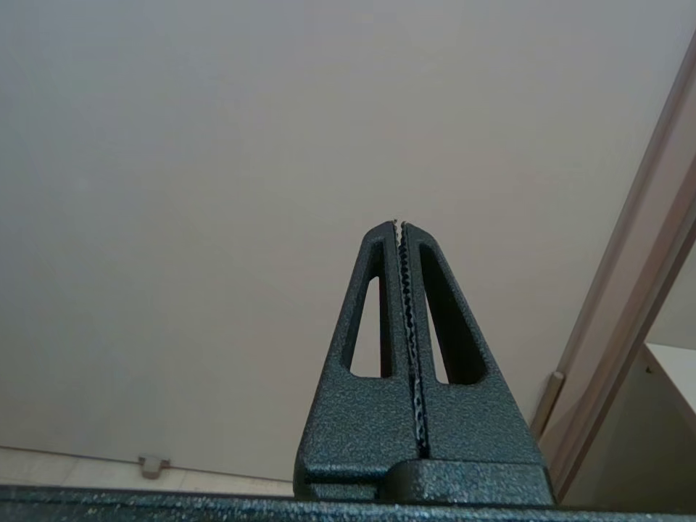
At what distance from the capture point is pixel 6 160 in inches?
21.85

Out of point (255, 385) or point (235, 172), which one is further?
point (255, 385)

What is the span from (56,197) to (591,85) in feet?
2.007

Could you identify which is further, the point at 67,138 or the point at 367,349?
the point at 367,349

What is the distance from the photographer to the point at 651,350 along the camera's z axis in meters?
0.540

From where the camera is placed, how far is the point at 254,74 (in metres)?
0.479

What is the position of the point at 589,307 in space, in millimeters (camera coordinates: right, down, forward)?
(292, 56, 564)

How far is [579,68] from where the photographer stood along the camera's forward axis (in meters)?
0.445

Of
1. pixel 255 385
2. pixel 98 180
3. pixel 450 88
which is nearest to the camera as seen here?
pixel 450 88

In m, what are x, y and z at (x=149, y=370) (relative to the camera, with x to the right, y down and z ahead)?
(-0.292, 0.162, 0.689)

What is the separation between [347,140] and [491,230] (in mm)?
192

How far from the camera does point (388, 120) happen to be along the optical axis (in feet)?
1.598

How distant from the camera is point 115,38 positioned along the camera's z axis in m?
0.478

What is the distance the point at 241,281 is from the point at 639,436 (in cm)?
56.3

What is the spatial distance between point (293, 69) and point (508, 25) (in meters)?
0.211

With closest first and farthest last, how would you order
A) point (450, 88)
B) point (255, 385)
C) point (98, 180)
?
point (450, 88)
point (98, 180)
point (255, 385)

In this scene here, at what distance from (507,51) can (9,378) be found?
83.4cm

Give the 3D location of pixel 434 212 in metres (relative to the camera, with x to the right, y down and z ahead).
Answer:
(0.097, -0.054, 0.530)

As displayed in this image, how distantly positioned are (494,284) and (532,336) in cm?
9.4

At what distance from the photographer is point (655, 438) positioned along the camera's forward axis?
2.005ft

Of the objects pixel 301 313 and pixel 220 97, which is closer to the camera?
pixel 220 97

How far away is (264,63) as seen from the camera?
0.474 metres

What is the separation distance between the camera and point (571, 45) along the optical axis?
0.437 metres
